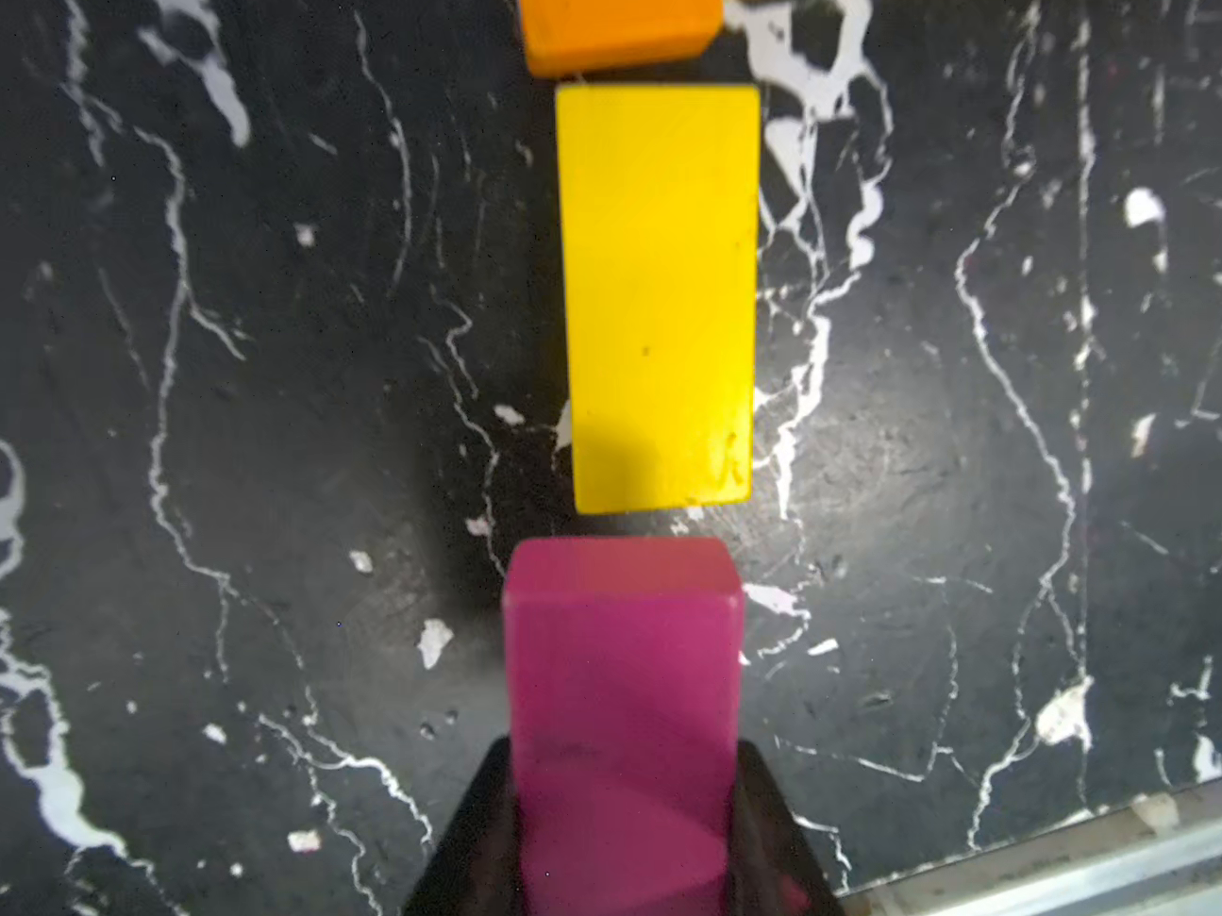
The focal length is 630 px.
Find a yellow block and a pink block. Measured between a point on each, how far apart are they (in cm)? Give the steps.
Yellow block: at (658, 145), depth ≈ 9.1 cm
Pink block: at (620, 609), depth ≈ 7.2 cm
Gap in the image plane ≈ 5.8 cm
Depth gap = 9.1 − 7.2 = 1.9 cm
Total distance = √(gap in the image plane² + depth gap²) = √(5.8² + 1.9²) = 6.1 cm
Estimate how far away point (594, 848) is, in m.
0.081
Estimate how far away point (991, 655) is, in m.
0.138
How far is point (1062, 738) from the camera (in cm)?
14.6
